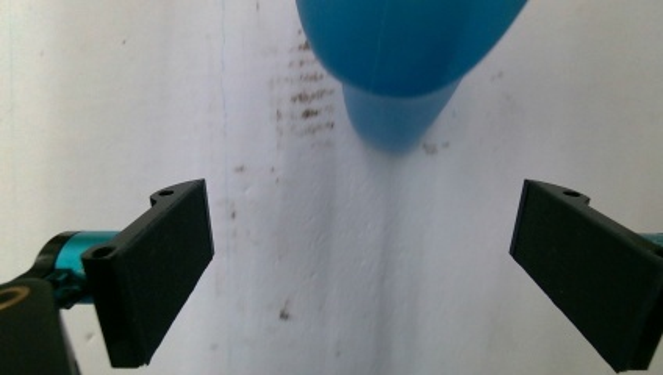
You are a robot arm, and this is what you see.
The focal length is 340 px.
the point at (255, 317) distance from viewpoint - 23.2 centimetres
the point at (171, 160) camera depth - 24.3 centimetres
the point at (189, 275) vs the point at (446, 122) farther - the point at (446, 122)
